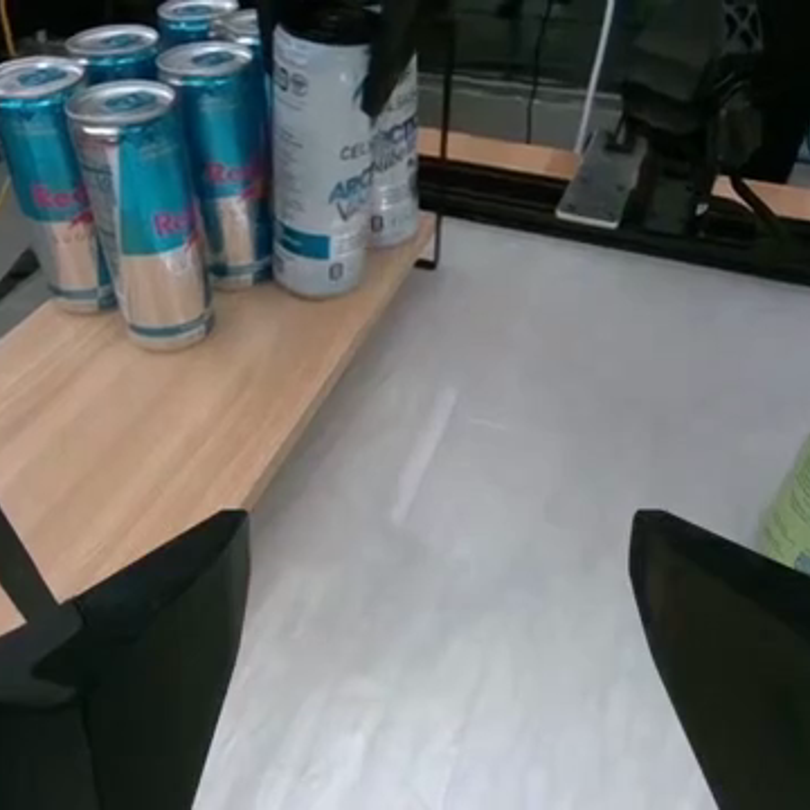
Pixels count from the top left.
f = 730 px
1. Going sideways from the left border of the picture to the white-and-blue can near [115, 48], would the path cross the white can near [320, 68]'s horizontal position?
no
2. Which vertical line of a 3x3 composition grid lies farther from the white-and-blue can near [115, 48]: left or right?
right
